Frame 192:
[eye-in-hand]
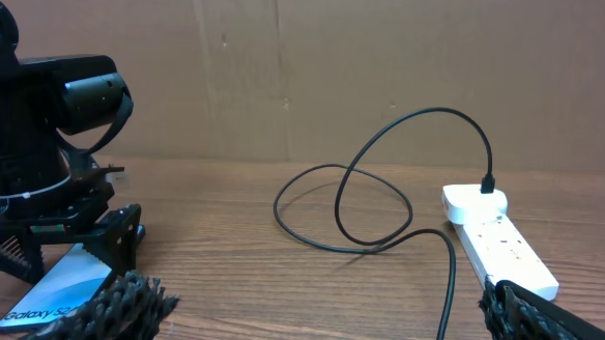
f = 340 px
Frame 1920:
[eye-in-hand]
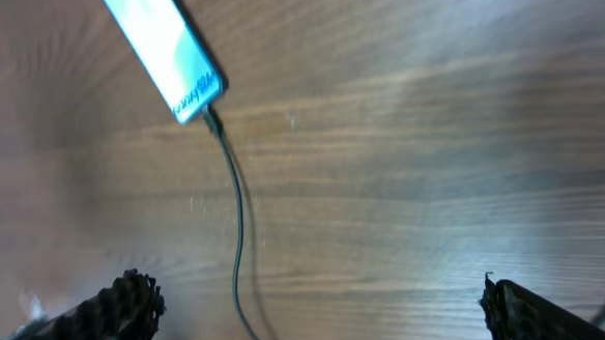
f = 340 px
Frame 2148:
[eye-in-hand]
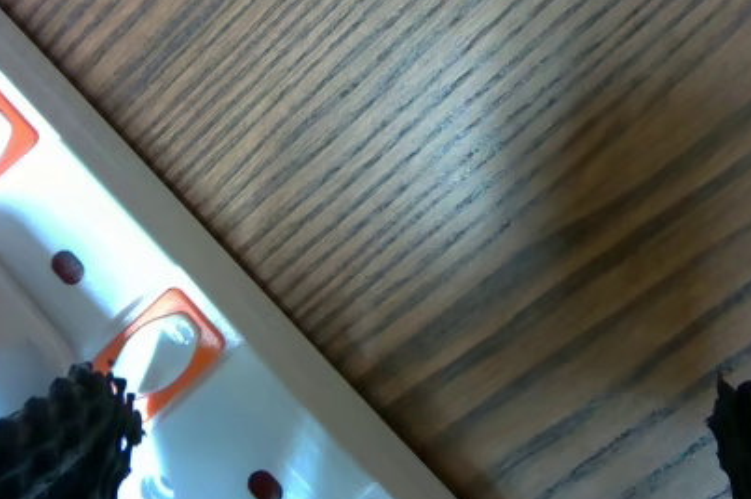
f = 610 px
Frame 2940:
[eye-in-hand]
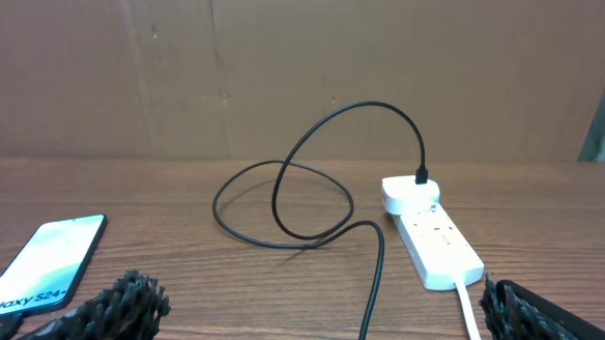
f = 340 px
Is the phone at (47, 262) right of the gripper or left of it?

The answer is left.

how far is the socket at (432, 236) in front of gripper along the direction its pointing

244 millimeters or so.

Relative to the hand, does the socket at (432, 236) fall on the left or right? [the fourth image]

Right!

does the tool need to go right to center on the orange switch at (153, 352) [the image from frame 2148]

Nope.

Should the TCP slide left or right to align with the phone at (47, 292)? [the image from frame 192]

Left, I think.

